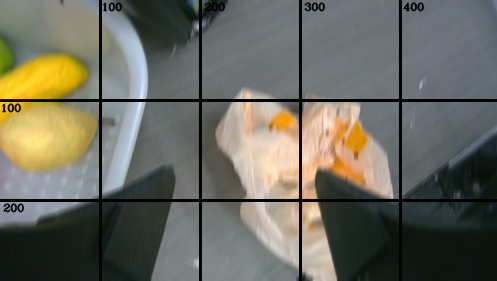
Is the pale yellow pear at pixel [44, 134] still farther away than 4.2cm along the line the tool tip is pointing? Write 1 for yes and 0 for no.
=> 1
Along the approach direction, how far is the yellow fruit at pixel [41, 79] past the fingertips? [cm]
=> 14.7cm
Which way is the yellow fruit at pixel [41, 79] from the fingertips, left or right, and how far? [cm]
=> left by 22.3cm
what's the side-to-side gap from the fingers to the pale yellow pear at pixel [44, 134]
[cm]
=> left by 19.4cm
